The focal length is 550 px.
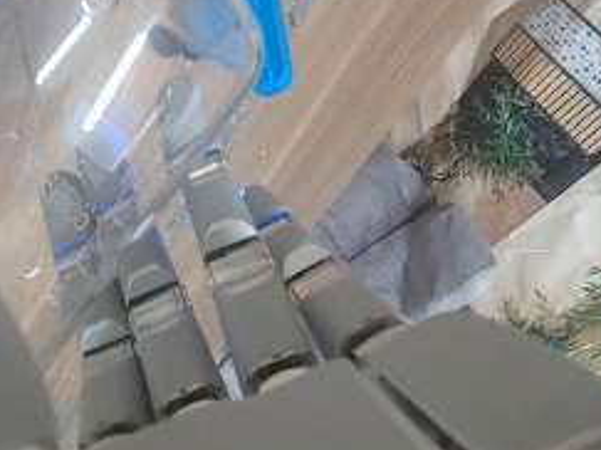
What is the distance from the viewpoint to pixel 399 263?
2.079 ft

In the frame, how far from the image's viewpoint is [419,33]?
0.495m

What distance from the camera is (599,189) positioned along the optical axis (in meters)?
0.502

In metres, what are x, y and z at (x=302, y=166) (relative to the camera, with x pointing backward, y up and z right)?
(-0.514, 0.047, -0.003)

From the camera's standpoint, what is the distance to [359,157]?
1.956ft

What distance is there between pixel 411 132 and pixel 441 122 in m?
0.029

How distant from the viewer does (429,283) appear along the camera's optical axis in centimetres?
60.0

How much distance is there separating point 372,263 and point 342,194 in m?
0.078

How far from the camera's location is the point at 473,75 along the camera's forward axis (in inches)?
21.92

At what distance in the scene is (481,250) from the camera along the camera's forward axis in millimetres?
553

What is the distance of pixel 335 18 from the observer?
1.266 ft

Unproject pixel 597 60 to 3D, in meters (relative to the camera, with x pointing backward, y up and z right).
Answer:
(-0.502, 0.115, 0.221)

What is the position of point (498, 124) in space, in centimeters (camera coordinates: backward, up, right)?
(-54.2, 7.9, 16.4)

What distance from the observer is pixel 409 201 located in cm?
60.4
